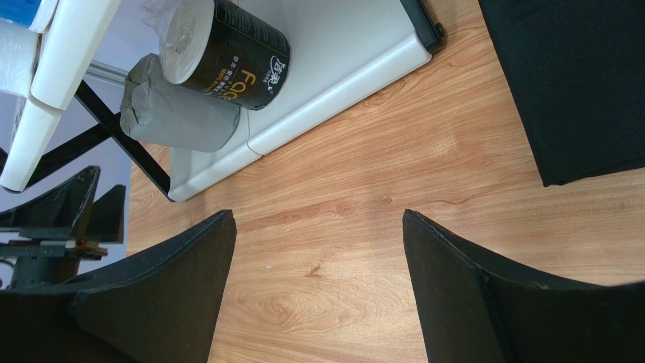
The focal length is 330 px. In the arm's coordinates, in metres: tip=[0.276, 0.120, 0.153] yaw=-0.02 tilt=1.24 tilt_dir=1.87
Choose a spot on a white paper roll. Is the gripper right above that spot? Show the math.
White paper roll: pixel (18, 39)
Where the gripper would land: (443, 231)
Gap right in the picture ≈ -0.236 m
Gap up in the picture ≈ 0.158 m
Picture right, in the arm's axes = (cos(yaw), sin(yaw)) = (cos(-0.02), sin(-0.02)) = (1.000, -0.020)
Picture up, in the arm's axes = (-sin(yaw), cos(yaw)) = (0.020, 1.000)
Move = gap right * picture right + gap up * picture up = -0.236 * (1.000, -0.020) + 0.158 * (0.020, 1.000) = (-0.233, 0.163) m
New position = tip + move = (0.276, 0.120) + (-0.233, 0.163) = (0.043, 0.283) m
Length of the move = sqrt((-0.233)^2 + 0.163^2) = 0.284 m
Lined up (within 0.02 m)? 0.284 >= 0.02, so no
